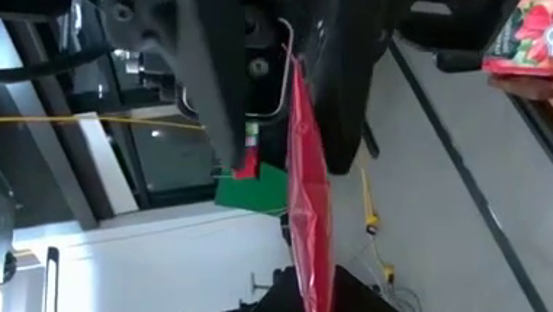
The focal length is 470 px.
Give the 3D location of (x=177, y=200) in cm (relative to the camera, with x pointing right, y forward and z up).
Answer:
(-96.4, 455.9, -44.3)

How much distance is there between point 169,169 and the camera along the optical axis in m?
4.293

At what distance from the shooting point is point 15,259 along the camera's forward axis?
415.0 centimetres

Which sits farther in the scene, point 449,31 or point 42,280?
point 42,280

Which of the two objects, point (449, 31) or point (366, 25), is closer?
point (366, 25)

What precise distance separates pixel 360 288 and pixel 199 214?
451.4cm

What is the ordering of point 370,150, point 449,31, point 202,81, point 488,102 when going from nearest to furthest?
1. point 202,81
2. point 449,31
3. point 488,102
4. point 370,150

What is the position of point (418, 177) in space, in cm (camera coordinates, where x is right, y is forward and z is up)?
(74.9, 249.1, -11.8)

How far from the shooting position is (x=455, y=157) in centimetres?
216.4

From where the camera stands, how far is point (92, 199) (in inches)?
172.99

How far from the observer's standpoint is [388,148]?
282.1 cm

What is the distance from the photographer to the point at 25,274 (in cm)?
409.1

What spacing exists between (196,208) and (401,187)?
238.2 cm

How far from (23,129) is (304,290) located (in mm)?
4200

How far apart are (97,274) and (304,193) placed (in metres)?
4.465

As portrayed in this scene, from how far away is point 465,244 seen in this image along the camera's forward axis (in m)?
2.123

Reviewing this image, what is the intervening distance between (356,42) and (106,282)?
4.408 m

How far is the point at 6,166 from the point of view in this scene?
13.147 ft

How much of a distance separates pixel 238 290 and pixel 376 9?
4.195m

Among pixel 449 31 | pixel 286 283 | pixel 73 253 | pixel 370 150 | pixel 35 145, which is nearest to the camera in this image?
pixel 286 283

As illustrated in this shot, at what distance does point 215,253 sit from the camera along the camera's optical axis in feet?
14.076

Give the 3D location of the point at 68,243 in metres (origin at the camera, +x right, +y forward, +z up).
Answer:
(-1.925, 4.268, -0.807)

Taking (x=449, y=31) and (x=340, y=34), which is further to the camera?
(x=449, y=31)
